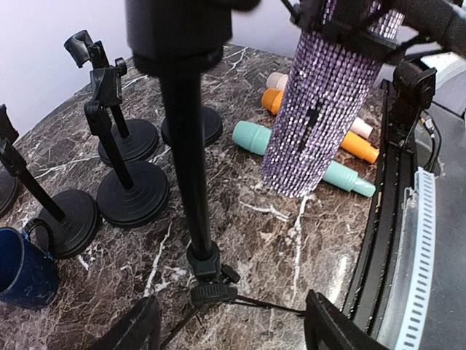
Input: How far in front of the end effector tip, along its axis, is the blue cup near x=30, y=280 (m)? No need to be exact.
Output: Roughly 0.07 m ahead of the tips.
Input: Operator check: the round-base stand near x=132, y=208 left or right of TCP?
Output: Left!
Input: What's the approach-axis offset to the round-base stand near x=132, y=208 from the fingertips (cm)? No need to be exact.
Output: Roughly 21 cm.
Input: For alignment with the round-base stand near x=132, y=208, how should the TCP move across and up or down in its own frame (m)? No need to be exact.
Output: The gripper should go 0.13 m to the left and 0.08 m down.
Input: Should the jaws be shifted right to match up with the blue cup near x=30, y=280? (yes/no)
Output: no
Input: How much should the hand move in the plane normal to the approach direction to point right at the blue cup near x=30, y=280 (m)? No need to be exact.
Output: The sideways and vertical offset from the gripper's axis to the blue cup near x=30, y=280 is 0.22 m to the left and 0.10 m down.
